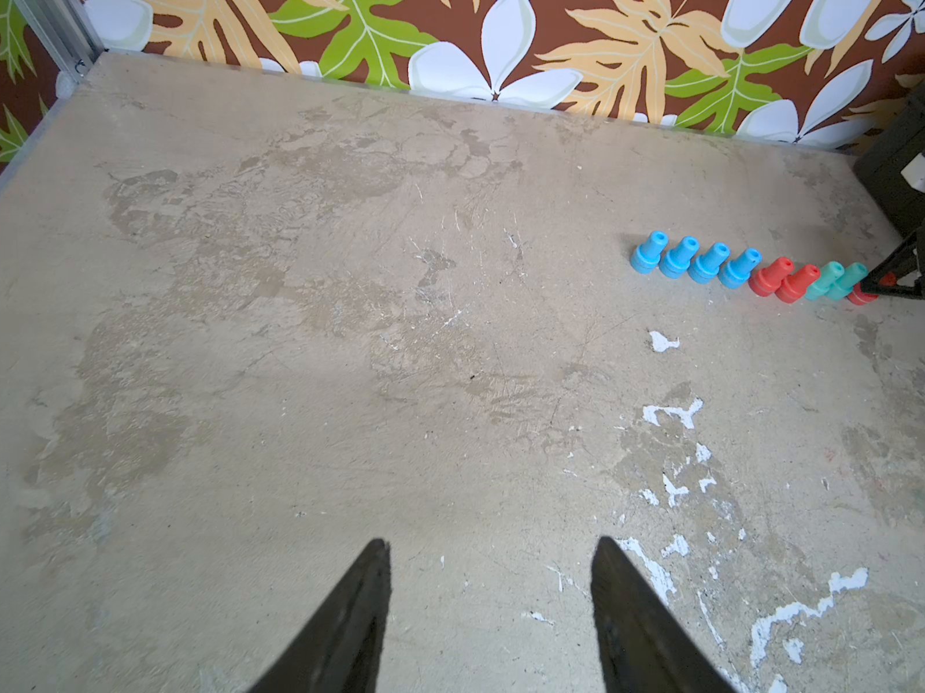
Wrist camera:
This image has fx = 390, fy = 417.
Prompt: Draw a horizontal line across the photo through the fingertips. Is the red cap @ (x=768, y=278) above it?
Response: Yes.

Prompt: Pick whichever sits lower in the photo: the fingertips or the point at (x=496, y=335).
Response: The fingertips.

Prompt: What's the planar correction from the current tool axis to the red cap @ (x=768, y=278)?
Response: Right: 0.285 metres and down: 0.041 metres.

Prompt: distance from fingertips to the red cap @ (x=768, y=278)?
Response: Roughly 0.436 metres.

